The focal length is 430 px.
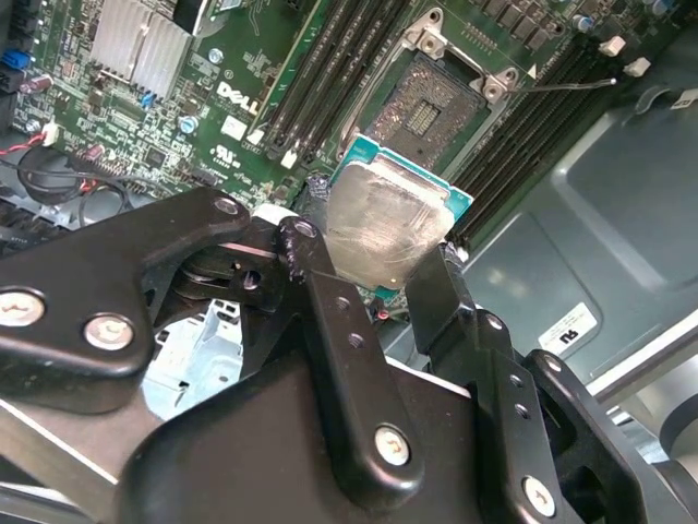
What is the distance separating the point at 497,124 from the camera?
0.27 meters

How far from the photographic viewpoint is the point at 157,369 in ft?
0.91

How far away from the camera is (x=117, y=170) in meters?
0.29

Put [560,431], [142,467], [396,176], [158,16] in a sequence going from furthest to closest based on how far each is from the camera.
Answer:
[158,16] > [396,176] > [560,431] > [142,467]

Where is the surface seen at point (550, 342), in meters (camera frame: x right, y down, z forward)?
(0.104, 0.042, 0.219)

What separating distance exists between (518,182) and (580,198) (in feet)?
0.14

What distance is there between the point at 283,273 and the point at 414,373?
38 mm

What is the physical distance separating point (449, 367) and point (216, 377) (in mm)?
205

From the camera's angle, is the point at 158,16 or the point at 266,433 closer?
the point at 266,433

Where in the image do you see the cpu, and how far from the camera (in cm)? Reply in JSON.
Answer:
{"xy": [395, 218], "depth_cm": 14.3}

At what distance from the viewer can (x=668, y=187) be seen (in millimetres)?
205

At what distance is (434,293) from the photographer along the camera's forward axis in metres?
0.14

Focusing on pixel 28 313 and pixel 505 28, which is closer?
pixel 28 313

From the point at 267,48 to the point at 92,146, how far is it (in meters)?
0.13

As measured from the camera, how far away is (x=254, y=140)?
0.827ft

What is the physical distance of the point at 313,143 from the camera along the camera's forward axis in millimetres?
269

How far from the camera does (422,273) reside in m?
0.15

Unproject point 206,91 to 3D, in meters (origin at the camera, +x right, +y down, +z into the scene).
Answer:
(-0.083, -0.101, 0.256)
